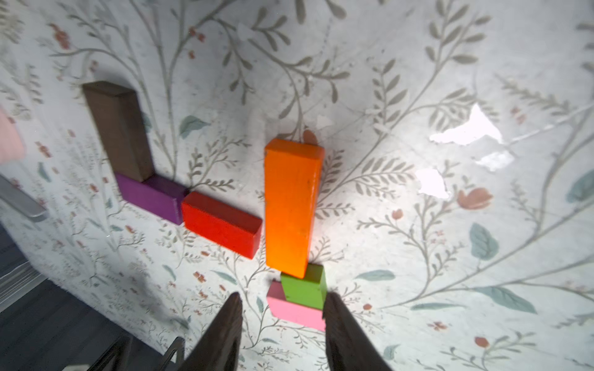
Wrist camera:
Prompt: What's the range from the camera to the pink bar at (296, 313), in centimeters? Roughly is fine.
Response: 18 centimeters

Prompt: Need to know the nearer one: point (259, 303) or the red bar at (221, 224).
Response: The red bar at (221, 224)

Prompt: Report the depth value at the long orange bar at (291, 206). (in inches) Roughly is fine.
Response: 5 inches

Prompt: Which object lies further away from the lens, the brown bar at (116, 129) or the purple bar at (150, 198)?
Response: The purple bar

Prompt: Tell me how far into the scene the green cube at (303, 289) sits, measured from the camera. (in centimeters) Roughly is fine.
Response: 16 centimeters

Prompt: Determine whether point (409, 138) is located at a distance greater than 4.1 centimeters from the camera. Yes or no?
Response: Yes

